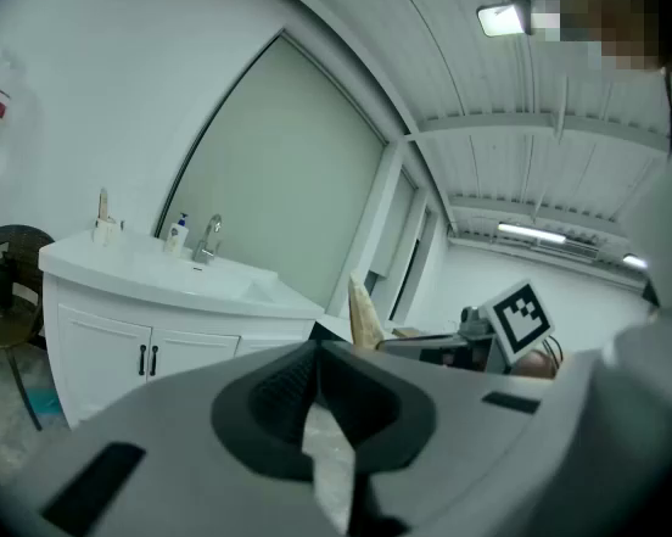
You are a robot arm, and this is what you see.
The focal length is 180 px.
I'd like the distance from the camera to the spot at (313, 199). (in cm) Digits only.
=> 139.4
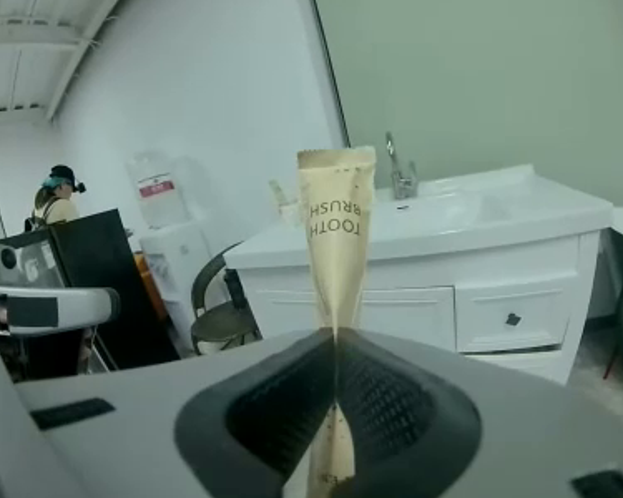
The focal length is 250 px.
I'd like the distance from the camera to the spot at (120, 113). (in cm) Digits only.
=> 156.4
